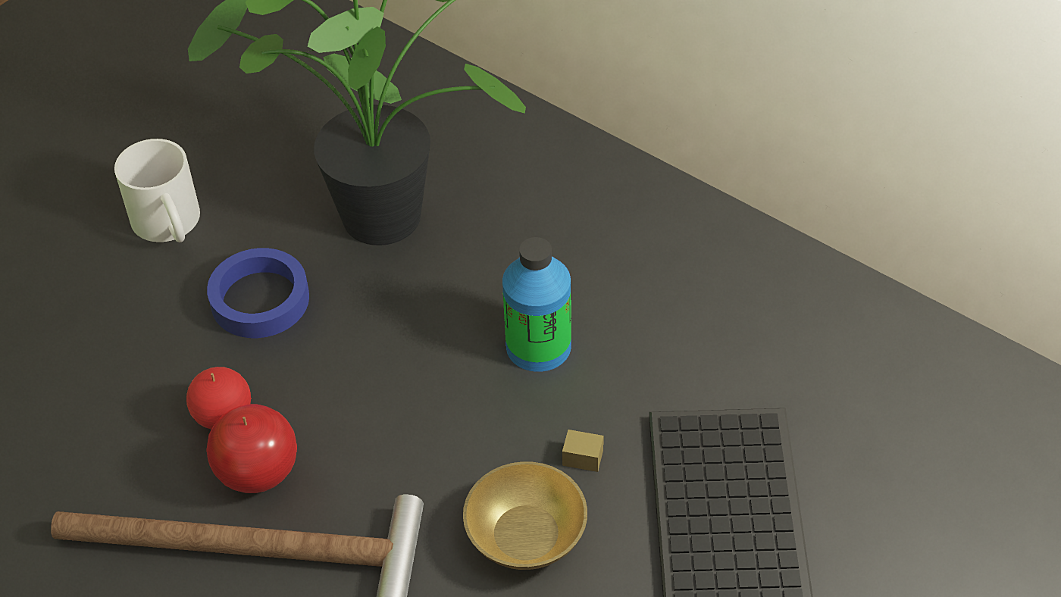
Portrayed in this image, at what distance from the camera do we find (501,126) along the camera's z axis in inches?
73.79

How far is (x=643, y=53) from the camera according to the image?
2.006 m

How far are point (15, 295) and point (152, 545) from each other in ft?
1.198

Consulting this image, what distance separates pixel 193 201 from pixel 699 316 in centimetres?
54.6

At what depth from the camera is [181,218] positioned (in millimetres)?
1760

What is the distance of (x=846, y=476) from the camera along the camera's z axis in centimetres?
156.0

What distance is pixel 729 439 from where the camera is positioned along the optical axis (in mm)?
1569

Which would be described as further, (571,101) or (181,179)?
(571,101)

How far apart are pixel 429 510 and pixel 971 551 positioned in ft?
1.615

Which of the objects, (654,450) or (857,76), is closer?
(654,450)

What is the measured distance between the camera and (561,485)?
1530 millimetres

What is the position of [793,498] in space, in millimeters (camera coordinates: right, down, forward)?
(239, 182, 1529)

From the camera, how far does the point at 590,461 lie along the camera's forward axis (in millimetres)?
1560

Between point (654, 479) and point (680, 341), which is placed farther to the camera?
point (680, 341)

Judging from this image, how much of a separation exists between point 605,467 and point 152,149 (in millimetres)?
597

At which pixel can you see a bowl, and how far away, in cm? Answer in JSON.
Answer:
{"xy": [525, 515], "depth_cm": 153.6}

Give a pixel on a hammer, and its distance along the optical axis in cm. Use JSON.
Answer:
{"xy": [263, 540], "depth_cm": 150.1}

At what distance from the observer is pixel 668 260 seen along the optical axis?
5.703 ft

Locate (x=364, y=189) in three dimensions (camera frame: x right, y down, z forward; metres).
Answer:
(-0.165, -0.109, 1.674)
